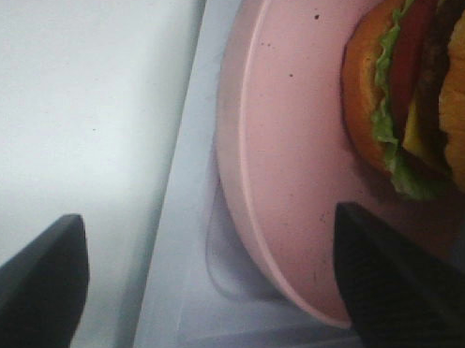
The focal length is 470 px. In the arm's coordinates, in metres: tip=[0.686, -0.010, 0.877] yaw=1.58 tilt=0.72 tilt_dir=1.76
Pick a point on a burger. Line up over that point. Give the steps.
Burger: at (423, 74)
Spot straight below the gripper: (35, 146)
Error right in the image ≈ 0.145 m
Error up in the image ≈ 0.028 m
Image right, in the arm's axes = (cos(yaw), sin(yaw)) = (cos(1.58), sin(1.58)) = (-0.009, 1.000)
Image up, in the arm's axes = (-sin(yaw), cos(yaw)) = (-1.000, -0.009)
Move = error right * image right + error up * image up = 0.145 * (-0.009, 1.000) + 0.028 * (-1.000, -0.009) = (-0.029, 0.145) m
New position = tip + move = (0.686, -0.010) + (-0.029, 0.145) = (0.657, 0.135) m
Distance to move = sqrt((-0.029)^2 + 0.145^2) = 0.148 m
Lined up before moving (within 0.02 m)? 0.148 >= 0.02, so no
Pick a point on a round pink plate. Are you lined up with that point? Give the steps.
Round pink plate: at (290, 164)
Spot straight below the gripper: (35, 146)
Error right in the image ≈ 0.109 m
Error up in the image ≈ -0.020 m
Image right, in the arm's axes = (cos(yaw), sin(yaw)) = (cos(1.58), sin(1.58)) = (-0.009, 1.000)
Image up, in the arm's axes = (-sin(yaw), cos(yaw)) = (-1.000, -0.009)
Move = error right * image right + error up * image up = 0.109 * (-0.009, 1.000) + (-0.020) * (-1.000, -0.009) = (0.019, 0.109) m
New position = tip + move = (0.686, -0.010) + (0.019, 0.109) = (0.705, 0.099) m
Distance to move = sqrt(0.019^2 + 0.109^2) = 0.111 m
Lined up (within 0.02 m)? 0.111 >= 0.02, so no
